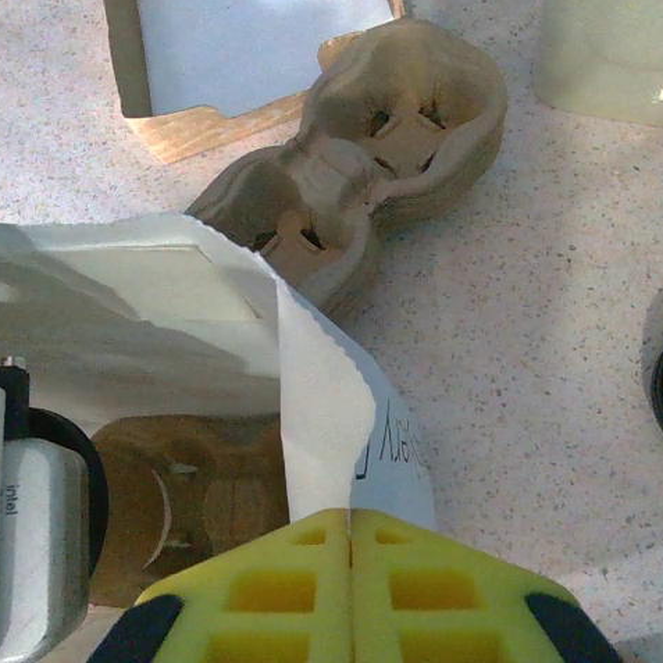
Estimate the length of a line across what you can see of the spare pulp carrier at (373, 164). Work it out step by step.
Actual span ≈ 10.1 cm
Opposite edges: (303, 105), (434, 216)
Span in pixels = √((434 - 303)² + (216 - 105)²) = 172 px
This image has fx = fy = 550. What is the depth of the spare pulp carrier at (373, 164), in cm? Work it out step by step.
Distance = focal length × actual span / span in pixels = 550 × 10.1 / 172 = 32.3 cm
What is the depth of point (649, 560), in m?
0.29
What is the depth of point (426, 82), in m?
0.33
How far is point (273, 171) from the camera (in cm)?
32.4
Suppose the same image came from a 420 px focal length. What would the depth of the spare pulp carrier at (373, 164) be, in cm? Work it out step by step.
Distance = focal length × actual span / span in pixels = 420 × 10.1 / 172 = 24.7 cm
